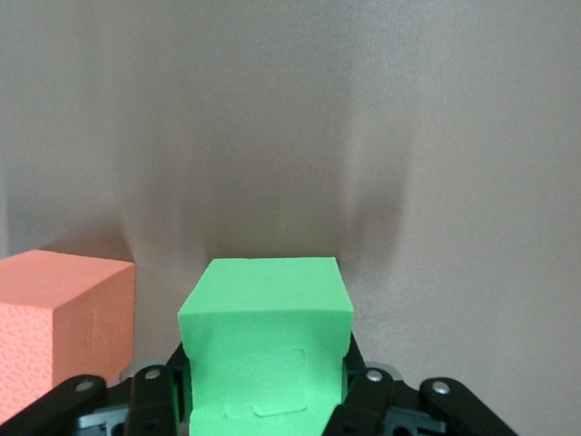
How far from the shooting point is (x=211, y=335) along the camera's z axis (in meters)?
0.122

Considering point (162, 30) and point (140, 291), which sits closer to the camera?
point (162, 30)

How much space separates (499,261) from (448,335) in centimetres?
4.6

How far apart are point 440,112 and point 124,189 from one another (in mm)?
163

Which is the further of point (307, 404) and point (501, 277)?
point (501, 277)

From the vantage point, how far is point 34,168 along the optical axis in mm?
184

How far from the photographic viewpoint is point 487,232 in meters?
0.173

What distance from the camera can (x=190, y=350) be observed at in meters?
0.128

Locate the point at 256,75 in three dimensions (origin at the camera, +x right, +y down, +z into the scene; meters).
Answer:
(-0.018, -0.070, 0.169)

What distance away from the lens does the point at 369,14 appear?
16.1cm

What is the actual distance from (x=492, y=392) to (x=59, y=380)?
20.7 centimetres

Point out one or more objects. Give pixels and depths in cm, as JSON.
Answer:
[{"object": "orange foam cube", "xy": [60, 327], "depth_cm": 13.6}, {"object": "green cube", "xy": [265, 350], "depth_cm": 12.3}]

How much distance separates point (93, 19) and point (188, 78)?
54 mm

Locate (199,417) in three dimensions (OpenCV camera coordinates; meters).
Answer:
(-0.034, 0.071, 0.127)

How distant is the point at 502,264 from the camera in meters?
0.175

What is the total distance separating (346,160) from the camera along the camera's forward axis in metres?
0.173

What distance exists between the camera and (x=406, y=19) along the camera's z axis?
0.160 meters

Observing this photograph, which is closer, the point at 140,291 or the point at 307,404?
the point at 307,404
